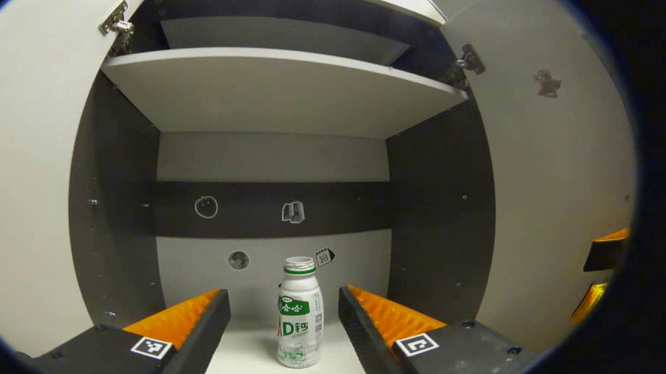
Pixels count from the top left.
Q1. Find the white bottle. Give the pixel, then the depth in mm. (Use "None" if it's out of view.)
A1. (299,313), 255 mm

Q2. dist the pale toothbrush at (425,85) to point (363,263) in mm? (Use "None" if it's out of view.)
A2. None

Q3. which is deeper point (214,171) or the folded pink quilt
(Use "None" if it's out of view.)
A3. None

